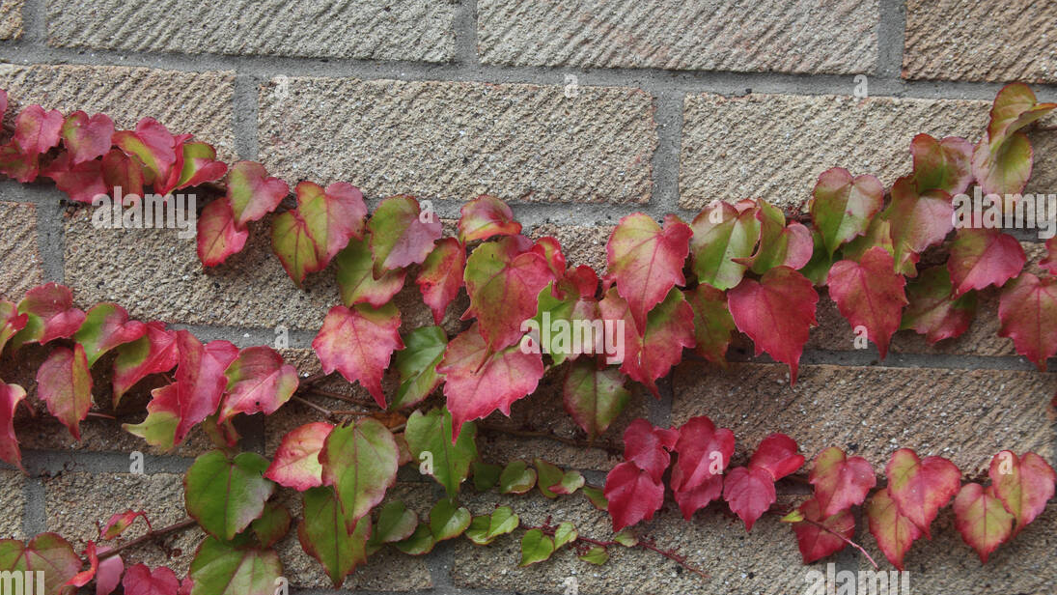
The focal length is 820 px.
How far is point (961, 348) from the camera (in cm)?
46.6
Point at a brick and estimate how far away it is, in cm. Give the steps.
Pixel: (677, 9)
Edge pixels: (477, 1), (876, 16)
Apparent span = sqrt((876 - 477)**2 + (16 - 1)**2) = 399 px
True span ~ 21.9 cm
Depth = focal length * true span / apparent span = 820 * 21.9 / 399 = 45.0 cm
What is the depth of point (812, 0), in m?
0.453
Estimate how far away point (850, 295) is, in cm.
43.7
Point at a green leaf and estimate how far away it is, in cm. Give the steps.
Pixel: (359, 466)
Edge pixels: (353, 526), (363, 419)
Apparent span = sqrt((363 - 353)**2 + (526 - 419)**2) = 107 px
True span ~ 5.7 cm
Depth = focal length * true span / apparent span = 820 * 5.7 / 107 = 43.7 cm
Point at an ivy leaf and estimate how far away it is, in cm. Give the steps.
Pixel: (776, 314)
Edge pixels: (764, 275), (793, 382)
Apparent span = sqrt((793 - 764)**2 + (382 - 275)**2) = 111 px
True span ~ 5.8 cm
Depth = focal length * true span / apparent span = 820 * 5.8 / 111 = 42.8 cm
